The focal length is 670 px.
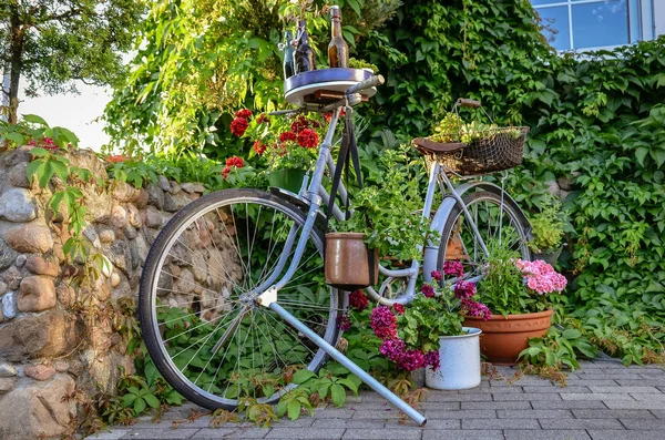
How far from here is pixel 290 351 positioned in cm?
299

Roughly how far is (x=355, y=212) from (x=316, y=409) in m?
0.76

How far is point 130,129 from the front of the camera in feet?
17.2

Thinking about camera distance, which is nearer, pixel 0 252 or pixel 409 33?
pixel 0 252

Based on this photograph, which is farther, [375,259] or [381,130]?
[381,130]

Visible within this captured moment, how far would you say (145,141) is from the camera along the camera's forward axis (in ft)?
16.7

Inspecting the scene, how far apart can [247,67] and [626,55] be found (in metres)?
2.64

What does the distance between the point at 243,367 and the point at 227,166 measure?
3.37 feet

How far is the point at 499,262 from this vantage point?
3.35 m

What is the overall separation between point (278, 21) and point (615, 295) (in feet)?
8.69

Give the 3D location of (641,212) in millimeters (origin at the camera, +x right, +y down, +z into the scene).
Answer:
(1900, -48, 4152)

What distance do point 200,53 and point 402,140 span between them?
1.47 m

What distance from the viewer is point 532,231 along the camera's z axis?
3.96 m

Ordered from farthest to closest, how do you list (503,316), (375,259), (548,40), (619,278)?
(548,40), (619,278), (503,316), (375,259)

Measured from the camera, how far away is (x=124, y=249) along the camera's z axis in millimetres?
2775

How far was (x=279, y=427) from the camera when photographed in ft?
7.60

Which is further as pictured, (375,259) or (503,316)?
(503,316)

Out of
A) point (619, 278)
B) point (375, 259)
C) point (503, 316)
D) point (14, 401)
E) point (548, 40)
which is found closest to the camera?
point (14, 401)

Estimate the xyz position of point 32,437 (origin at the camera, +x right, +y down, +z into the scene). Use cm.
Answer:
(-93, 68, 210)

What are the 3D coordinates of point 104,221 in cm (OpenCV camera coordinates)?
(-90, 0, 266)

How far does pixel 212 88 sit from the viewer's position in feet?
14.7

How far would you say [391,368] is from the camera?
2.90m

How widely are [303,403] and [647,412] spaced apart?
3.97 feet
